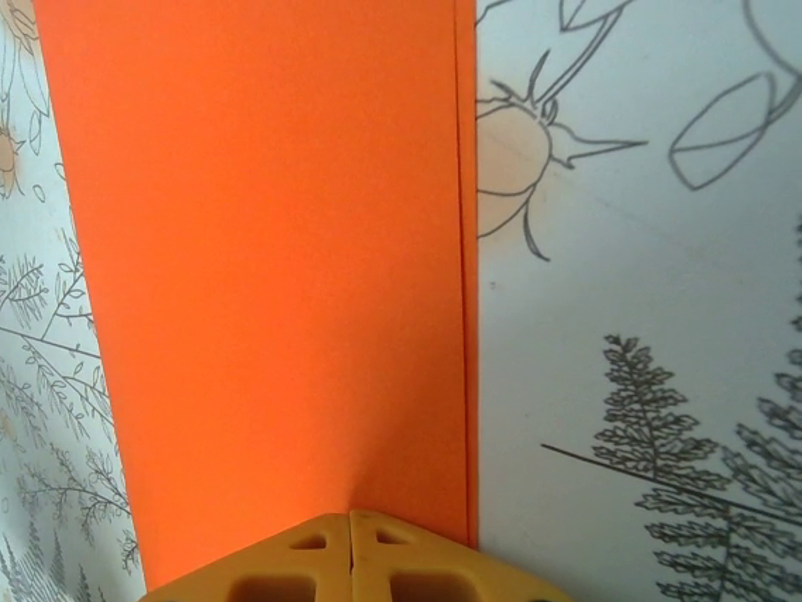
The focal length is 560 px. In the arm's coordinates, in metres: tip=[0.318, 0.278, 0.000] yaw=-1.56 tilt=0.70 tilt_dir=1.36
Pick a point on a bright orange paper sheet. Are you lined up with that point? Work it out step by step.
Bright orange paper sheet: at (268, 155)
Going straight down, the gripper lands at: (355, 539)
Error right in the picture ≈ -0.017 m
Error up in the picture ≈ 0.061 m
Picture right, in the arm's axes = (cos(yaw), sin(yaw)) = (cos(-1.56), sin(-1.56)) = (0.011, -1.000)
Picture up, in the arm's axes = (-sin(yaw), cos(yaw)) = (1.000, 0.011)
Move = error right × picture right + error up × picture up = -0.017 × (0.011, -1.000) + 0.061 × (1.000, 0.011) = (0.061, 0.018) m
Goal = tip + move = (0.318, 0.278) + (0.061, 0.018) = (0.379, 0.296) m
Length of the move = √(0.061² + 0.018²) = 0.064 m
Lined up (within 0.02 m)? 0.064 ≥ 0.02, so no
